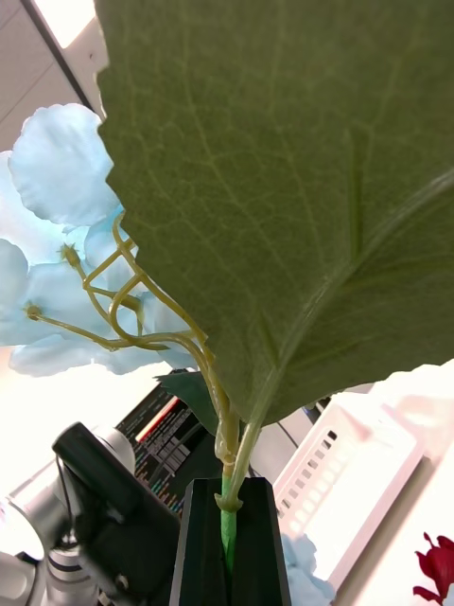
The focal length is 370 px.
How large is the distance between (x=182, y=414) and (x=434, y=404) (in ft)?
5.237

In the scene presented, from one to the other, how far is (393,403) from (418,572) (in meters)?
0.410

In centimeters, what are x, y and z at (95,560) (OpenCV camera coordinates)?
(-11.1, 22.3, 32.0)

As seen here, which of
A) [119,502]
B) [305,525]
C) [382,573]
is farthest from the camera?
[305,525]

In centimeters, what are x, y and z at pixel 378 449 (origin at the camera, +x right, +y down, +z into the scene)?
(30.6, 28.4, 72.2)

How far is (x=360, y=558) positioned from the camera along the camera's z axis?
558mm

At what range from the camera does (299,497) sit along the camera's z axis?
791 millimetres

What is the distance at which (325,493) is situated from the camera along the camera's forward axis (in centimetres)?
78.8

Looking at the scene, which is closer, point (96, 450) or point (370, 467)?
point (96, 450)

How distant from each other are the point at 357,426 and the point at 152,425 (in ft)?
4.609

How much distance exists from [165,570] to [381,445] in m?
0.537

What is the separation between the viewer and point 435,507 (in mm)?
491

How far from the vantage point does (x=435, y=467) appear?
1.788 feet

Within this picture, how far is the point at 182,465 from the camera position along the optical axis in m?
1.934

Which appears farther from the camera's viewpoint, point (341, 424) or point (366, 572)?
point (341, 424)

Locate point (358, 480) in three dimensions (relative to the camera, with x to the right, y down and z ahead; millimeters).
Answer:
(263, 340, 711)

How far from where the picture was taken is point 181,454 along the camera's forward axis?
1.960m

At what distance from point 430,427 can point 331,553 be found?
0.273m

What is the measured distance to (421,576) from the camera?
0.436m

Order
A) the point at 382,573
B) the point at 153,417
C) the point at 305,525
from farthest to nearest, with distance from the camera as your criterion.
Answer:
the point at 153,417, the point at 305,525, the point at 382,573

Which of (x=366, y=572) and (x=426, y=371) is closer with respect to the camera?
(x=366, y=572)

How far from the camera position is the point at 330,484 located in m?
0.791

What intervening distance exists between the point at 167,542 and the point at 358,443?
23.07 inches
